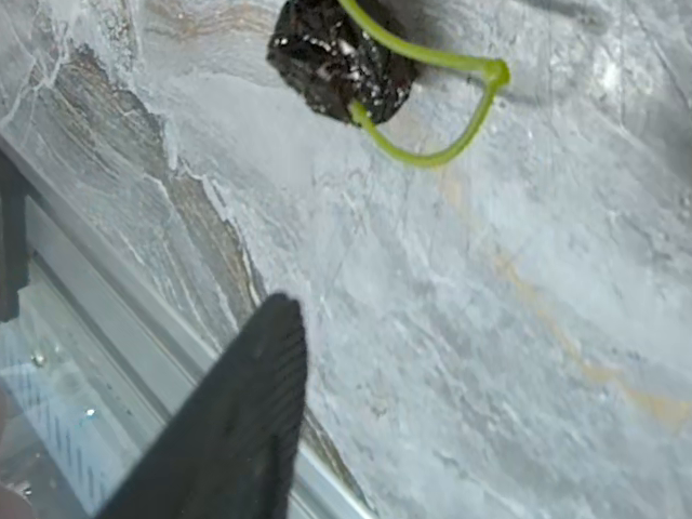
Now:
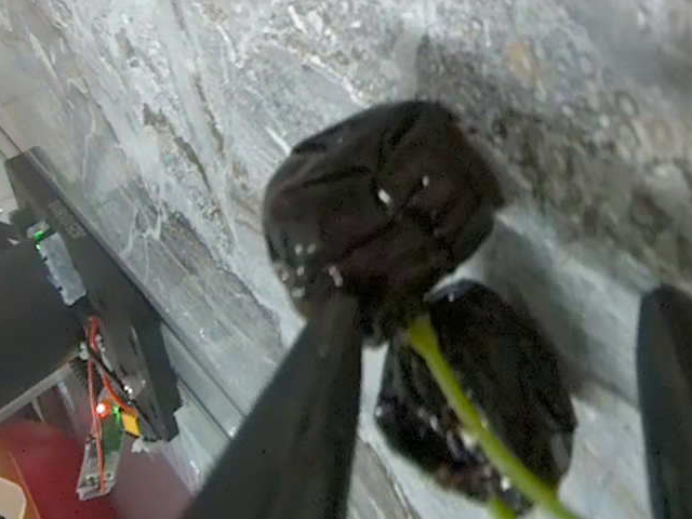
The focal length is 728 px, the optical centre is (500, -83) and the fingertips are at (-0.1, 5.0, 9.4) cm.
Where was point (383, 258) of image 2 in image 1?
out of view
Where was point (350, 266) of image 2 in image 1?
out of view
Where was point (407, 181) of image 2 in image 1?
out of view
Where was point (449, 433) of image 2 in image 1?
[334, 45]
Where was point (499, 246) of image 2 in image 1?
out of view
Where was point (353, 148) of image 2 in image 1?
out of view
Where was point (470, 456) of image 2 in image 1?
[346, 62]
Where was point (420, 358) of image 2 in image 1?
out of view
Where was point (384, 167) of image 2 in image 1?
out of view
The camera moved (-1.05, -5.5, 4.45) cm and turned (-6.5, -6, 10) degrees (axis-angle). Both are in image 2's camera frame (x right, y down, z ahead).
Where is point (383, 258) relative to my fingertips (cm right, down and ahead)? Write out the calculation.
Same point in image 1: out of view, so can't triangulate
Depth by eye ≈ 9.5 cm
Right of the camera ≈ -1.5 cm
Down from the camera ≈ 4.2 cm
From the fingertips = (right, down, depth) - fingertips = (-1.5, 4.2, 9.5) - (-0.1, 5.0, 9.4) = (-1.4, -0.8, 0.1) cm
Would the fingertips close on that exact spot? yes
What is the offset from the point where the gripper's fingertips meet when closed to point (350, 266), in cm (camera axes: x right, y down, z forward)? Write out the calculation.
Same point in image 1: out of view, so can't triangulate
Depth by eye ≈ 9.4 cm
Right of the camera ≈ -1.9 cm
Down from the camera ≈ 4.2 cm
From the fingertips = (right, down, depth) - fingertips = (-1.9, 4.2, 9.4) - (-0.1, 5.0, 9.4) = (-1.8, -0.8, 0.0) cm
Would the fingertips close on that exact spot? yes
